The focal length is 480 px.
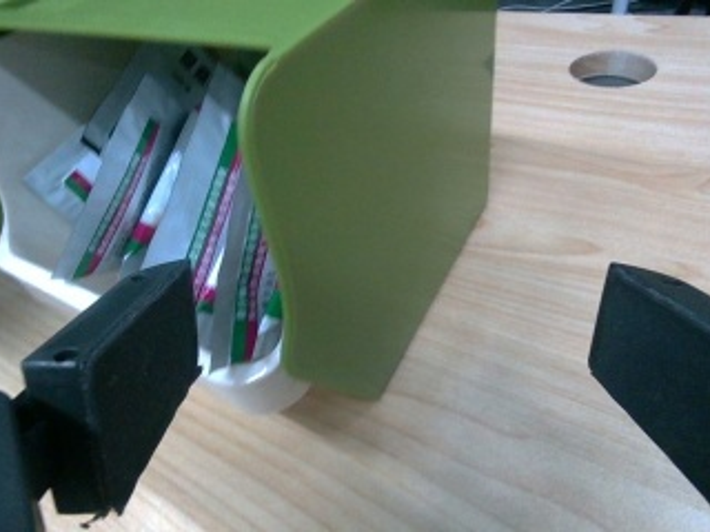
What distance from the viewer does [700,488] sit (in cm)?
7.1

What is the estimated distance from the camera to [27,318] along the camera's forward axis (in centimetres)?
23.4

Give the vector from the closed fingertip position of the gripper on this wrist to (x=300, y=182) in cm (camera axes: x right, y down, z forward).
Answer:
(-1.8, -2.3, -1.6)

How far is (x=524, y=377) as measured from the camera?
0.570 feet

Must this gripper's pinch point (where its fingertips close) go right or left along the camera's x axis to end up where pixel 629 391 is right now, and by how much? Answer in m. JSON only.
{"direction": "right", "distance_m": 0.042}

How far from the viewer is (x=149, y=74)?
6.41 inches

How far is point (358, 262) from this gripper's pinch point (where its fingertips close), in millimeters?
19

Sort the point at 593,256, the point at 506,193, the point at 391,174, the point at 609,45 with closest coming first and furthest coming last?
the point at 391,174
the point at 593,256
the point at 506,193
the point at 609,45

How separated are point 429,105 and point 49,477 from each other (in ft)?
0.416

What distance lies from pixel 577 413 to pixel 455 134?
0.104 meters

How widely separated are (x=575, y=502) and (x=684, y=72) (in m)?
0.273

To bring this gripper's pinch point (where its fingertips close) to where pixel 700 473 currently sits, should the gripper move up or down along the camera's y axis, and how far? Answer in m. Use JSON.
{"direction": "down", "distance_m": 0.024}

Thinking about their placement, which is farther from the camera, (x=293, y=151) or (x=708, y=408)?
(x=293, y=151)

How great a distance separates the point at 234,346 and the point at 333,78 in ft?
0.223

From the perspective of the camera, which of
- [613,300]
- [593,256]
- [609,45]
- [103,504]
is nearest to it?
[103,504]

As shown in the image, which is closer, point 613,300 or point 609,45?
point 613,300

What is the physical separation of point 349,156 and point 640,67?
29.6 cm

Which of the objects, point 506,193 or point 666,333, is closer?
point 666,333

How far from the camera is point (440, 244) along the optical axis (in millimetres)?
188

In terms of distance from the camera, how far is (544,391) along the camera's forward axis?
0.169 meters

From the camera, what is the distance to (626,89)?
0.289 meters

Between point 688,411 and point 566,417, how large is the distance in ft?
0.314

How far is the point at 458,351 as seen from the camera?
0.185 metres

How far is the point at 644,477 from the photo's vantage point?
14.6 cm

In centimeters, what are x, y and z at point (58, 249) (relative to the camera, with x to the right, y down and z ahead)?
(-10.8, -0.6, 17.3)

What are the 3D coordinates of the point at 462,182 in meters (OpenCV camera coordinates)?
(0.043, -0.033, 0.192)

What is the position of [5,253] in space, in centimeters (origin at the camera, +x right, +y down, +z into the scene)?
(-12.1, -0.4, 16.4)
